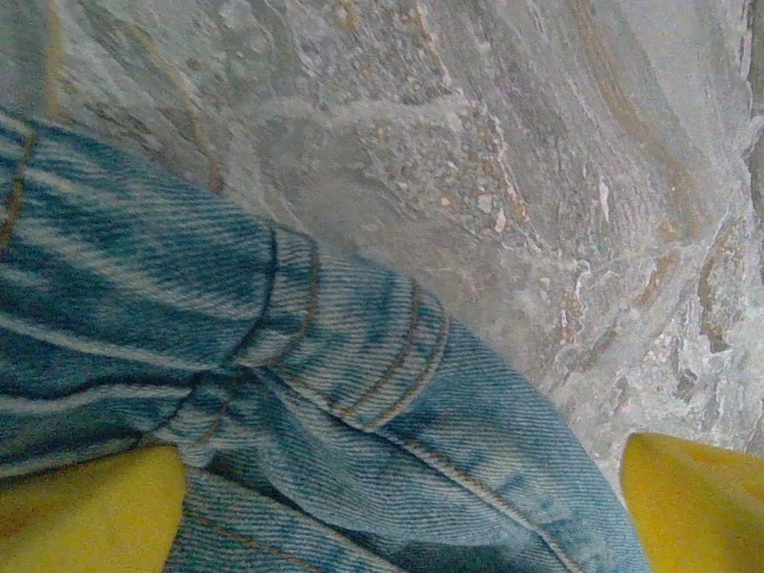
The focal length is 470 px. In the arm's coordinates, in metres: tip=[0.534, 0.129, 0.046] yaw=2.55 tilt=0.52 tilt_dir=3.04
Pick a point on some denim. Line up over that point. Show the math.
Denim: pixel (351, 435)
Spot straight below the gripper: (373, 440)
Offset right in the picture ≈ -0.004 m
Offset up in the picture ≈ 0.001 m
Picture right, in the arm's axes = (cos(yaw), sin(yaw)) = (cos(2.55), sin(2.55)) = (-0.830, 0.558)
Picture up, in the arm's axes = (-sin(yaw), cos(yaw)) = (-0.558, -0.830)
Move = offset right × picture right + offset up × picture up = -0.004 × (-0.830, 0.558) + 0.001 × (-0.558, -0.830) = (0.003, -0.003) m
New position = tip + move = (0.534, 0.129) + (0.003, -0.003) = (0.537, 0.126) m
Length of the move = √(0.003² + (-0.003)²) = 0.004 m
Lined up before moving (within 0.02 m)? 0.004 < 0.02, so yes
